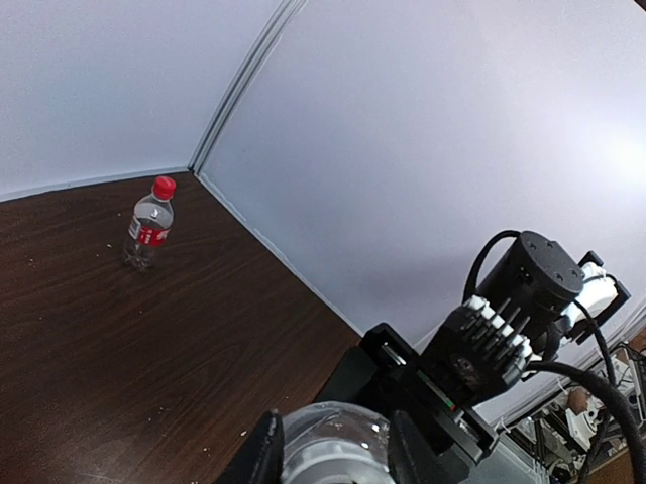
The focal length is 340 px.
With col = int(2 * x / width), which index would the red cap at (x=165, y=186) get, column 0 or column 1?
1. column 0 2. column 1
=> 1
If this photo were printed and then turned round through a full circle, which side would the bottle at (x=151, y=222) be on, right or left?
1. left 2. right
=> 1
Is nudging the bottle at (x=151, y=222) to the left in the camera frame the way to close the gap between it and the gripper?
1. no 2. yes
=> 1
